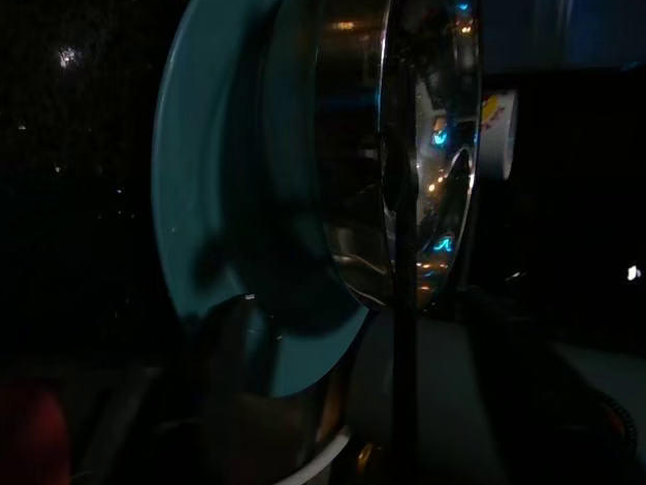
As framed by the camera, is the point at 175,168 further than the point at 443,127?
No

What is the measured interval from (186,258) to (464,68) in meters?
0.168

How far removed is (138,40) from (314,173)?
68mm

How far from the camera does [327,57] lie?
10.9 centimetres

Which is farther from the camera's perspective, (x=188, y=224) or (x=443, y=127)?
(x=443, y=127)

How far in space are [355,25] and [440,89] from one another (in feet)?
0.389

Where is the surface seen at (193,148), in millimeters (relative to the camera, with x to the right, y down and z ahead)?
(-41, -30, 131)

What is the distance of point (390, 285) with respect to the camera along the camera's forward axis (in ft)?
0.417

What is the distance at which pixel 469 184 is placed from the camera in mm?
234

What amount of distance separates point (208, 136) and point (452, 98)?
13.9 centimetres

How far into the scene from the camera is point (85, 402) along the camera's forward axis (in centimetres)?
12.9

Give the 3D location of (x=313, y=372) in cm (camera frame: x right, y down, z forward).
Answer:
(-0.5, 6.9, 22.4)

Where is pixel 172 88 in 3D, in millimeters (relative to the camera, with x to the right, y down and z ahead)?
(-43, -44, 118)

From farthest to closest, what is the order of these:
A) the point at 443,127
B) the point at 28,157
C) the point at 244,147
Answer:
the point at 443,127 > the point at 244,147 > the point at 28,157

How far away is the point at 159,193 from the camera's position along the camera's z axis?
4.68 inches

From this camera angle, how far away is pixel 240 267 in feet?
0.539

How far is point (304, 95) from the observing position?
0.114 metres

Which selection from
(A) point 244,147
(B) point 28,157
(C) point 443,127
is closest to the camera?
(B) point 28,157

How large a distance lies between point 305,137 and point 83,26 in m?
0.067

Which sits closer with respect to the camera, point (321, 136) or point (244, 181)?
point (321, 136)

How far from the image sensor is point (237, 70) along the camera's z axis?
0.143 m

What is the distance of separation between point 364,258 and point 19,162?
93 mm

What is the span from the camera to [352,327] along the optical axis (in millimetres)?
263
